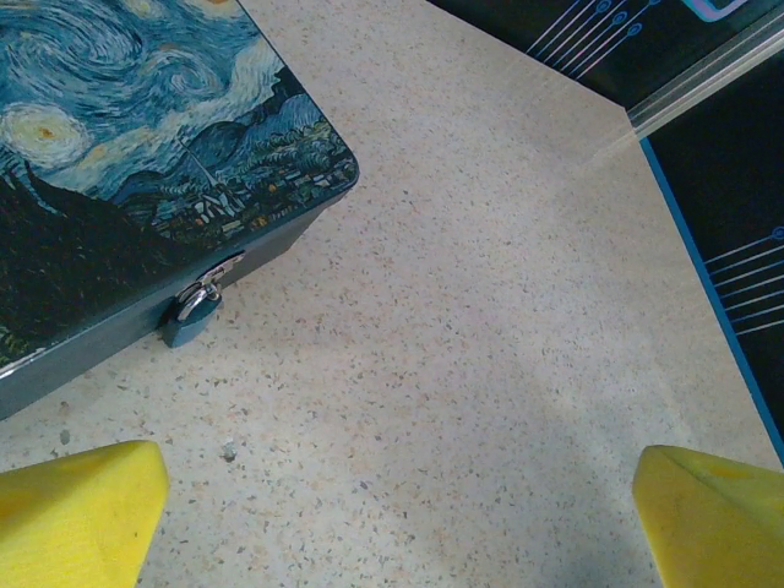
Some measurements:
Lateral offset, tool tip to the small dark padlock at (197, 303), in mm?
The side offset from the fingertips to the small dark padlock at (197, 303) works out to 83 mm to the left.
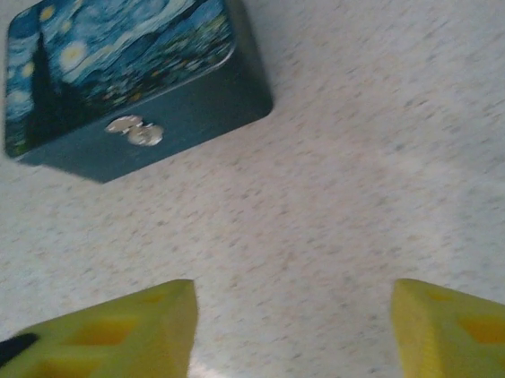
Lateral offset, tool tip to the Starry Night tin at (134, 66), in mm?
The side offset from the fingertips to the Starry Night tin at (134, 66) works out to 97 mm to the left.
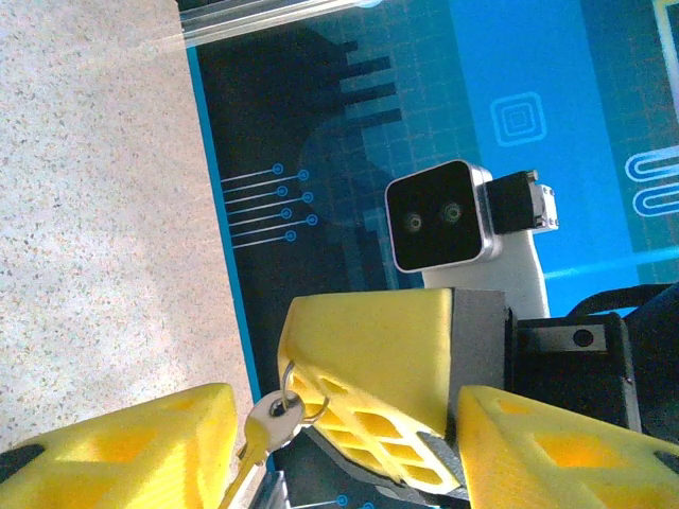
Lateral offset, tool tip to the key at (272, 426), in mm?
The side offset from the fingertips to the key at (272, 426) works out to 17 mm to the left.
